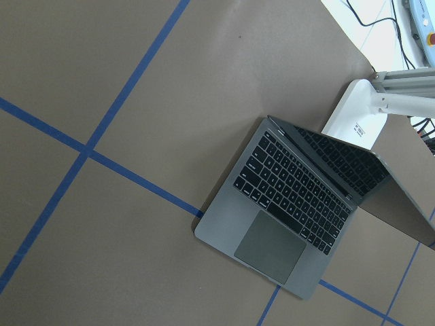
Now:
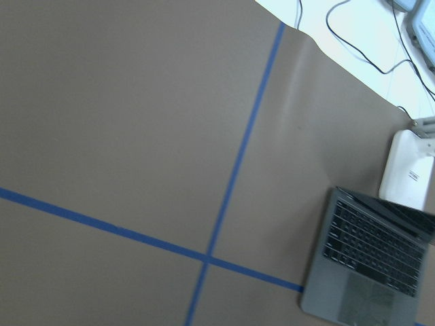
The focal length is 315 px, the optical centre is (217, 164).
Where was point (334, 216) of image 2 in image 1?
[258, 148]
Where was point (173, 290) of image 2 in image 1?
[37, 174]
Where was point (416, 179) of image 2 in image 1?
[361, 135]
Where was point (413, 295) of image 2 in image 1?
[326, 251]
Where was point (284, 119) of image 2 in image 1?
[223, 19]
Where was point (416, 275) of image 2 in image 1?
[335, 233]
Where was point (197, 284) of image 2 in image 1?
[70, 175]
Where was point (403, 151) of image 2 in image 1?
[354, 101]
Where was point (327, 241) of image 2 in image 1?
[242, 171]
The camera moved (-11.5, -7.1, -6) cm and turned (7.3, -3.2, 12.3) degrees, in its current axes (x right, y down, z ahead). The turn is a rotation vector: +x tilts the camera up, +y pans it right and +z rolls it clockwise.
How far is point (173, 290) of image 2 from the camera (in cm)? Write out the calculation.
Same point in image 1: (37, 174)
Lens distortion: small
Corrected for the turn = (37, 174) rotated by (-7.3, 3.2, -12.3) degrees = (67, 250)
Disparity in x = 67 - 173 = -106 px
Pixels from centre = 67 - 217 = -150 px
Depth = (focal length · move right - pixels from centre · move ahead) / disparity = (315 · (-11.5) - (-150) · (-6)) / (-106) = (-3622.5 - 900) / (-106) = -4522.5 / (-106) = 42.7 cm
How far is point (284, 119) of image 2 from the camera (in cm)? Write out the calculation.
Same point in image 1: (223, 19)
Lens distortion: small
Corrected for the turn = (223, 19) rotated by (-7.3, 3.2, -12.3) degrees = (214, 65)
Disparity in x = 214 - 284 = -70 px
Pixels from centre = 214 - 217 = -3 px
Depth = (focal length · move right - pixels from centre · move ahead) / disparity = (315 · (-11.5) - (-3) · (-6)) / (-70) = (-3622.5 - 18) / (-70) = -3640.5 / (-70) = 52.0 cm
